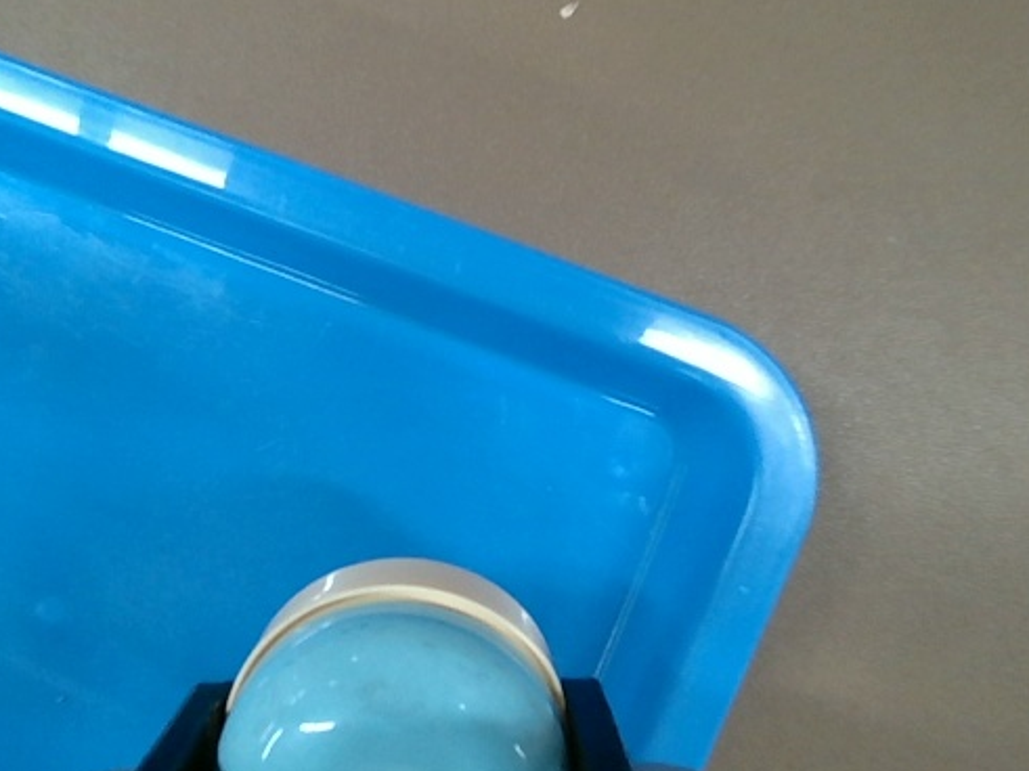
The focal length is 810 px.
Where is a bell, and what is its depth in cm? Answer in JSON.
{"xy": [392, 740], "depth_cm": 11.5}
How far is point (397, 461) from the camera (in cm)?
20.9
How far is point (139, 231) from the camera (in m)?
0.210
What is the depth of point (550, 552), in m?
0.208
